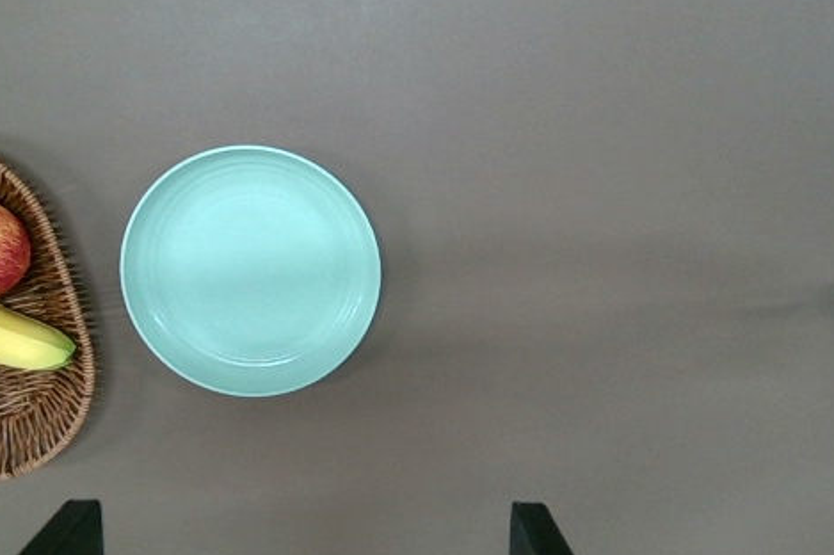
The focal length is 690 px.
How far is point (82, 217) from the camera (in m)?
0.54
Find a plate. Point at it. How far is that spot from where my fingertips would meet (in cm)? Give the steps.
Where the fingertips would meet: at (309, 517), depth ≈ 16.4 cm
Plate: at (249, 253), depth ≈ 54.4 cm
Forward = object depth - fingertip depth = 54.4 - 16.4 = 38.0 cm
Right of the fingertips ≈ -7.0 cm
Down from the fingertips ≈ -6.5 cm
Distance = √(forward² + right² + down²) = √(38.0² + (-7.0)² + (-6.5)²) = 39.2 cm
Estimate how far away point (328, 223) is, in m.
0.54
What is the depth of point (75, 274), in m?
0.55
